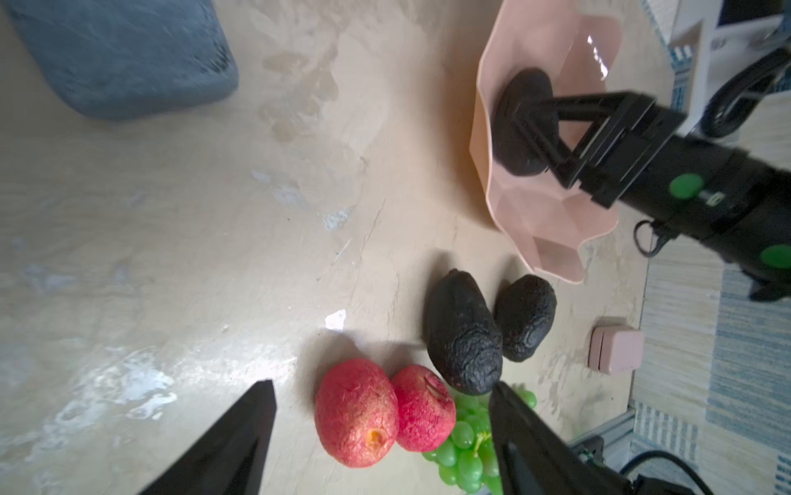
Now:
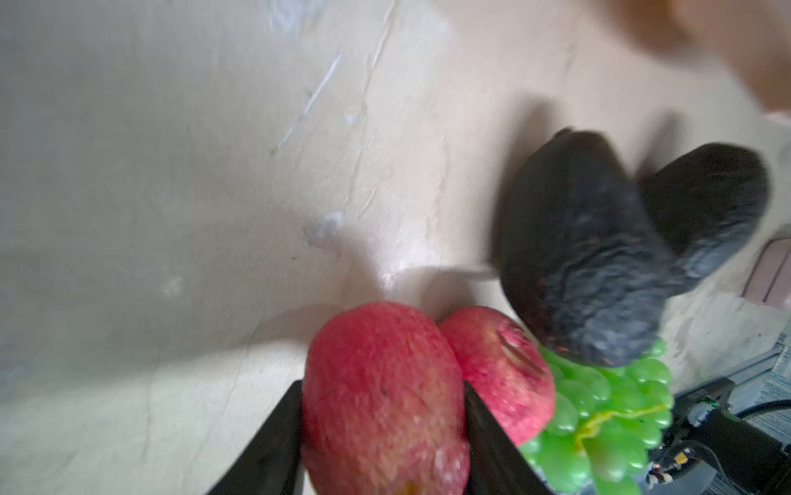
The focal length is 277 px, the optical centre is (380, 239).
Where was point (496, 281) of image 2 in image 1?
[425, 350]
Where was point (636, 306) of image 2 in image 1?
[485, 357]
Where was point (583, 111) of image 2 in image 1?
[465, 256]
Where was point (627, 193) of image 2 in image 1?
[479, 303]
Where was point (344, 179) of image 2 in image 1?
[348, 292]
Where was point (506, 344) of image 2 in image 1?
[429, 384]
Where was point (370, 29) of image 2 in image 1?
[366, 226]
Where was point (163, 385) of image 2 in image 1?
hidden
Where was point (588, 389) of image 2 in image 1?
[481, 421]
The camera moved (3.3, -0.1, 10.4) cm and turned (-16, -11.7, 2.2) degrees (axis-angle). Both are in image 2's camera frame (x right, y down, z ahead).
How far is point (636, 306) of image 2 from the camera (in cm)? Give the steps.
Match in image 1: (485, 357)
Lens distortion: small
Without the rotation = (485, 357) rotated by (16, 11.7, -2.2) degrees = (548, 275)
Shift in x = 548 - 636 = -88 px
Pixels from centre = 548 - 380 = 168 px
Depth = (focal length × move right - pixels from centre × move ahead) / shift = (277 × 3.3 - 168 × 10.4) / (-88) = (914.1 - 1747.2) / (-88) = -833.1 / (-88) = 9.5 cm
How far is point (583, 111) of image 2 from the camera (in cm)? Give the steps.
Match in image 1: (465, 256)
Lens distortion: small, but non-square pixels can throw off triangulation
Depth by eye ≈ 14.0 cm
